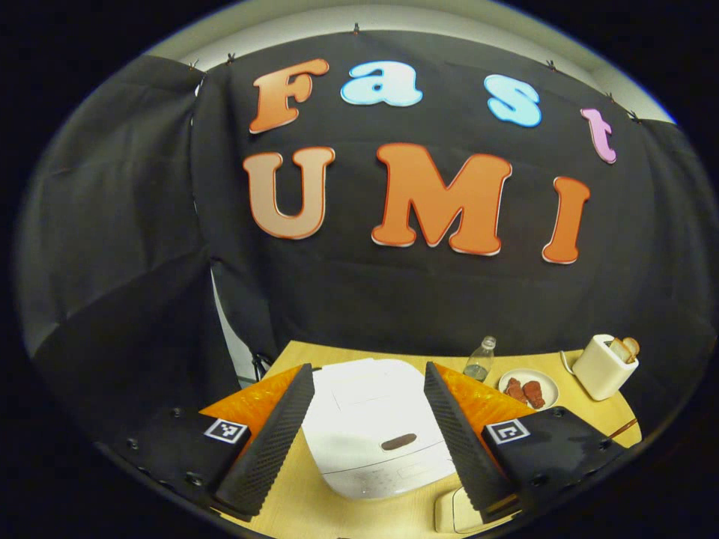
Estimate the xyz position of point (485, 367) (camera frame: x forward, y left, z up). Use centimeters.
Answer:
(42.6, -27.2, -24.1)

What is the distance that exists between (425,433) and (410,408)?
0.059 metres

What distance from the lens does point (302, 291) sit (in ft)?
2.489

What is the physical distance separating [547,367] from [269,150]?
119.9 centimetres

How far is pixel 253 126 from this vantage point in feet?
1.909

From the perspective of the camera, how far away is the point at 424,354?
743 mm

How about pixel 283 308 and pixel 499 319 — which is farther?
pixel 283 308

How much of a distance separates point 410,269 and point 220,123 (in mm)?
890

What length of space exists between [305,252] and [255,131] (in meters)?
0.486

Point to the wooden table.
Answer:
(598, 418)

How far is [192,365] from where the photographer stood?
0.655 m

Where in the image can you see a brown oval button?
(400, 441)

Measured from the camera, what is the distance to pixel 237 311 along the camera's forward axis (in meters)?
0.885

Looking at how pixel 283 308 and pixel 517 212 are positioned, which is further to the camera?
pixel 283 308

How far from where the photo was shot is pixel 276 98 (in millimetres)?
535

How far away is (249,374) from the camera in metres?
1.056

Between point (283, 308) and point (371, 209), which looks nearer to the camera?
point (371, 209)

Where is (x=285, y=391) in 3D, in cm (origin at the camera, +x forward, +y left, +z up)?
(10.9, 4.0, -7.5)

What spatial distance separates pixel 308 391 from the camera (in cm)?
13.5
